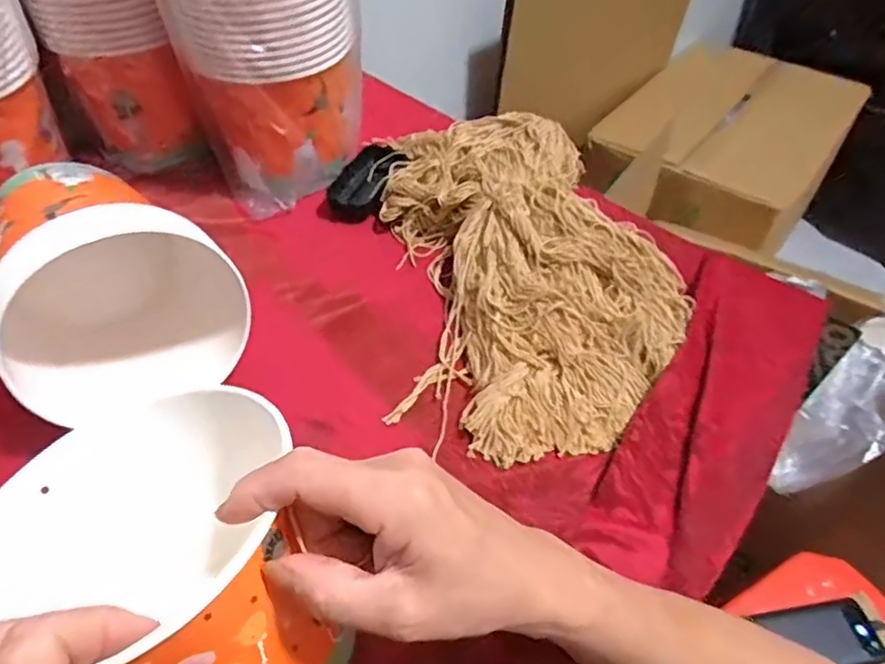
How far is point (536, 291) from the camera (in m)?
0.521
